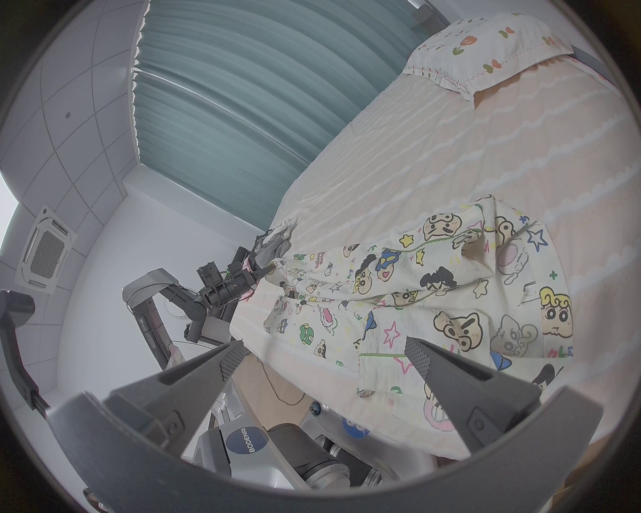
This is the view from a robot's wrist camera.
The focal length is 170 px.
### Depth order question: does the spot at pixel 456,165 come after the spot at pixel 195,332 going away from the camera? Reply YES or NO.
NO

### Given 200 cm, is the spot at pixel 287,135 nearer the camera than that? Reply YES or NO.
YES

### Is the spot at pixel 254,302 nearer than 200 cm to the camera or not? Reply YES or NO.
YES

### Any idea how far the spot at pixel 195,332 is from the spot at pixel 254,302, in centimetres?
196.9 cm

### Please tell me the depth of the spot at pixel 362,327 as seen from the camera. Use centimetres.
21.3 cm

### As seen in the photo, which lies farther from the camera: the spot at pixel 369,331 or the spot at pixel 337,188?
the spot at pixel 337,188

